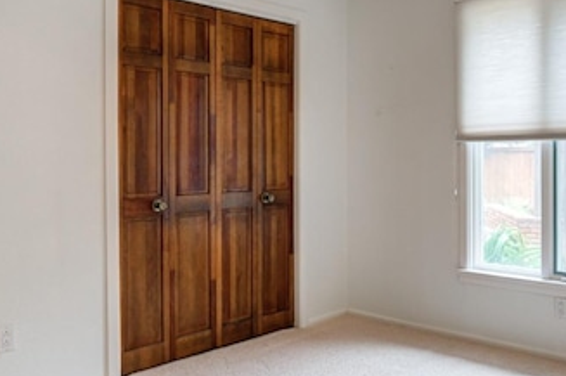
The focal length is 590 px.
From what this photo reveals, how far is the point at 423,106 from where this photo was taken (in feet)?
13.2

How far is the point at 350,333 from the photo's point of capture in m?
4.09

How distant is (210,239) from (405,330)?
1.51 meters

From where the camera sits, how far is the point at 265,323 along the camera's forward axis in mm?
4185

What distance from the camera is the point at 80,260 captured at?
10.8ft

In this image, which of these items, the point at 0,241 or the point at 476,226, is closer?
the point at 0,241

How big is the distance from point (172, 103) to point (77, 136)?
0.59 m

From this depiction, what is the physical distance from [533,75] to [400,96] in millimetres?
1060

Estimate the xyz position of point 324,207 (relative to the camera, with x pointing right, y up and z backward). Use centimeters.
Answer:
(33, -14, -448)

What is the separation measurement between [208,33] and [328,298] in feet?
6.94

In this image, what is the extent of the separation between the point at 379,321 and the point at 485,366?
1.15 meters

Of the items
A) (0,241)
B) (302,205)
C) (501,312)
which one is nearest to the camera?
(0,241)

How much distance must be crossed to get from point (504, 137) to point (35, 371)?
2855mm

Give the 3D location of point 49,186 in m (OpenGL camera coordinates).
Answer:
(-1.14, 0.01, -3.17)

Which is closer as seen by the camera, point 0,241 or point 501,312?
point 0,241

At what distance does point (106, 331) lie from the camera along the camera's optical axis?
3377mm

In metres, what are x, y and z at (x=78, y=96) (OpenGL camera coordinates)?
(-1.03, 0.48, -3.25)

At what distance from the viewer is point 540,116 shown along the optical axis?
3.31 metres

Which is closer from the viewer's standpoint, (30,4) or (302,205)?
(30,4)

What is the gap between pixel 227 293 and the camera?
13.0 ft

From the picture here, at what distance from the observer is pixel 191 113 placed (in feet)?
12.1

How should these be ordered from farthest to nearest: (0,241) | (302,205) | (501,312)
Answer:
(302,205) → (501,312) → (0,241)

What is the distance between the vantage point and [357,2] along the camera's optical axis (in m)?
4.46
